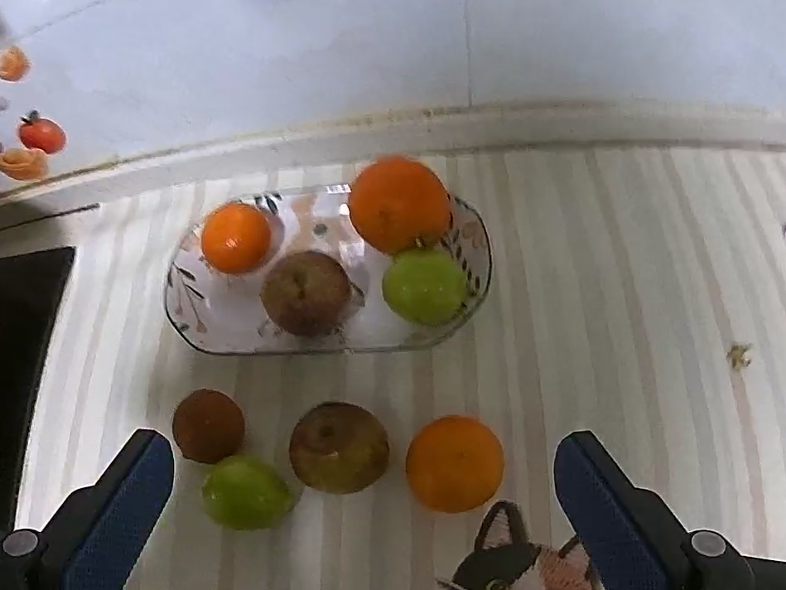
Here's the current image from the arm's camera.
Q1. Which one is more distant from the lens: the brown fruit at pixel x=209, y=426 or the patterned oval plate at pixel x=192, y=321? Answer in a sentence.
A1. Of the brown fruit at pixel x=209, y=426 and the patterned oval plate at pixel x=192, y=321, the one sitting further away is the patterned oval plate.

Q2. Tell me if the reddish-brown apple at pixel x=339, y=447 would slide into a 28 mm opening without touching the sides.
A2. no

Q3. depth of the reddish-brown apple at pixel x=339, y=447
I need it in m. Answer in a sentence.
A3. From where the picture was taken, the reddish-brown apple at pixel x=339, y=447 is about 0.314 m away.

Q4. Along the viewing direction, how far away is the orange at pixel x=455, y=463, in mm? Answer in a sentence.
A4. The camera is separated from the orange at pixel x=455, y=463 by 302 mm.

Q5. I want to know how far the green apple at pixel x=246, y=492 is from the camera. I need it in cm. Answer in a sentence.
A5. Looking through the camera, the green apple at pixel x=246, y=492 is about 31.7 cm away.

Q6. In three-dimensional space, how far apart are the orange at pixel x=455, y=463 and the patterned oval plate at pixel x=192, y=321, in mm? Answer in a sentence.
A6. From the orange at pixel x=455, y=463 to the patterned oval plate at pixel x=192, y=321 it is 249 mm.

